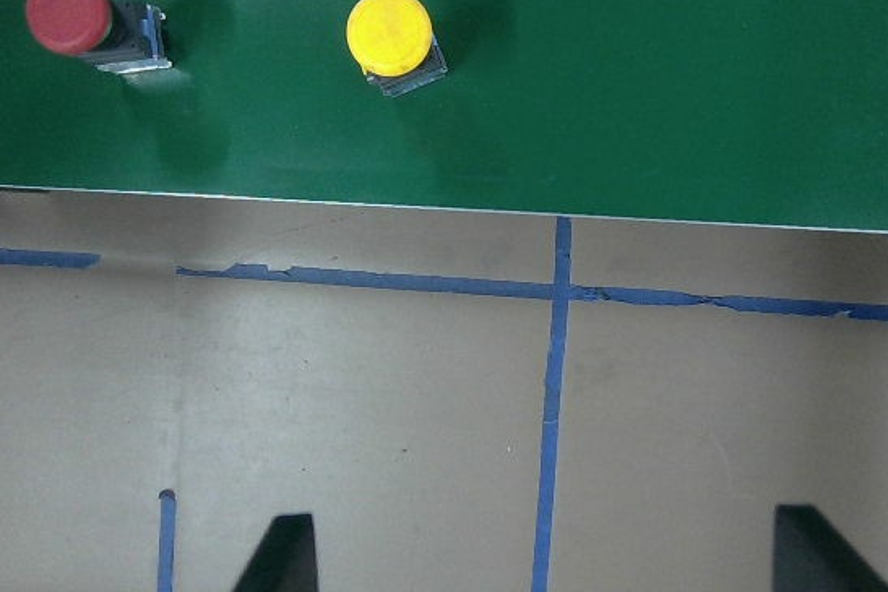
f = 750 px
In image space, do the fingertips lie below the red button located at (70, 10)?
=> yes
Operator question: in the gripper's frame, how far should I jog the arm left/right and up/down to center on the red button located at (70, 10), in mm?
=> left: 205mm and up: 154mm
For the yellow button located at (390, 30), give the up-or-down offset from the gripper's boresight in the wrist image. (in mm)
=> up: 145mm
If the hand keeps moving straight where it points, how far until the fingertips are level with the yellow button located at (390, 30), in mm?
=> 204mm
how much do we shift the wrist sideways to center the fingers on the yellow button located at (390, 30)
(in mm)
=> left: 56mm
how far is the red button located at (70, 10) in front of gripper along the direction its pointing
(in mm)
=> 204mm
